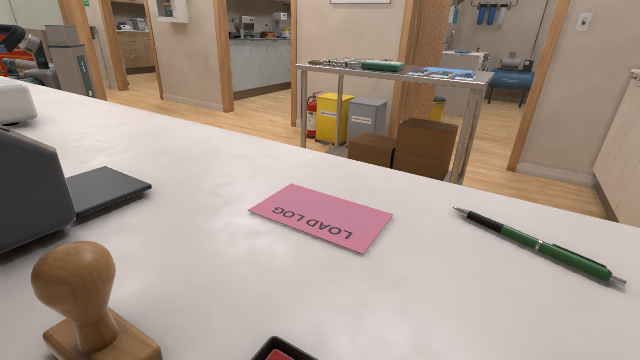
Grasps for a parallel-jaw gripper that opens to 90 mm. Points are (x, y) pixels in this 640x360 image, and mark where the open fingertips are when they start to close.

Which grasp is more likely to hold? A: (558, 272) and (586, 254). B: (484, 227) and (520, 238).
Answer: A

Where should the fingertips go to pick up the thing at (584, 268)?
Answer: [[494, 243], [511, 225]]

